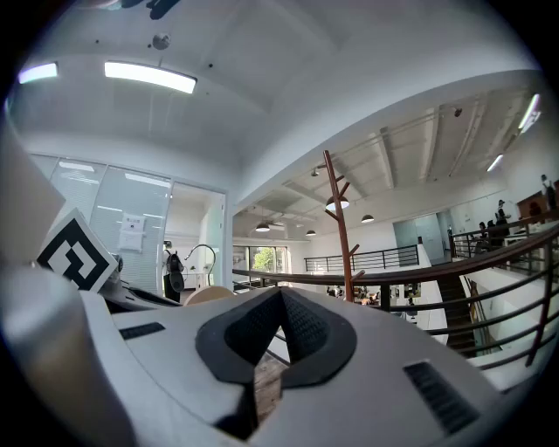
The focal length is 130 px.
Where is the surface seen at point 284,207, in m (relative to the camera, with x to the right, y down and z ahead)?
(0.173, -0.710, 6.046)

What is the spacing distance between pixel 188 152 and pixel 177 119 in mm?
834

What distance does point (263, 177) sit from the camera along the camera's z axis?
1.965 m

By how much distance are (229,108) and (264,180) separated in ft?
5.535

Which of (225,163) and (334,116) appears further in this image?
(225,163)

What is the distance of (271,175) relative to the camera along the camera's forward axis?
5.979 feet

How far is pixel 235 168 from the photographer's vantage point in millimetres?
2715

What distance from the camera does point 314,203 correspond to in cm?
597.4

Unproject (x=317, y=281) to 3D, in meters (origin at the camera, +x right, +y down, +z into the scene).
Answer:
(0.322, 0.513, 1.078)

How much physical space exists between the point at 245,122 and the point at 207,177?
138.7 centimetres

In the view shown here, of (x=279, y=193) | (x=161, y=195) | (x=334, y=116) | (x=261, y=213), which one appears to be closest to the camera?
(x=334, y=116)

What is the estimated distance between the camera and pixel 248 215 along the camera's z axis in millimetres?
5916

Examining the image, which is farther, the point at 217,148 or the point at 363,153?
the point at 363,153

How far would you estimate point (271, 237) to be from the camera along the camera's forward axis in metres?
6.398

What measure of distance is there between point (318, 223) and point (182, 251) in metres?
6.767

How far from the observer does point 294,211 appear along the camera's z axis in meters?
6.387

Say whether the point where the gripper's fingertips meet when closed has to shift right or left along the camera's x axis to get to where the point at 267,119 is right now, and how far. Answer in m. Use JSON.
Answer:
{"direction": "left", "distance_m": 0.244}

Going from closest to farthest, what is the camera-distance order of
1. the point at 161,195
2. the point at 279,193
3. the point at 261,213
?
the point at 161,195 → the point at 279,193 → the point at 261,213

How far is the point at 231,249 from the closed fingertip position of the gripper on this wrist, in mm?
2416

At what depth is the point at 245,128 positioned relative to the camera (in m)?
2.458

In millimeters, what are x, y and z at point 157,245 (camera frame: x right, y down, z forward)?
(-1903, 357, 1601)

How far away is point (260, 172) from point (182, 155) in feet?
5.253

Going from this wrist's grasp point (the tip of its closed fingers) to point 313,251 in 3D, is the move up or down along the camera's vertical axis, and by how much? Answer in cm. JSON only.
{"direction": "down", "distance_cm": 167.5}

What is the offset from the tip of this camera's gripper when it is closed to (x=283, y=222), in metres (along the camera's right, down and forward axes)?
(0.151, -0.082, 6.428)

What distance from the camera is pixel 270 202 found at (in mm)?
5343

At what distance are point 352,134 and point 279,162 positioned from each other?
967 mm

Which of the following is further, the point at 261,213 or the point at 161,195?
the point at 261,213
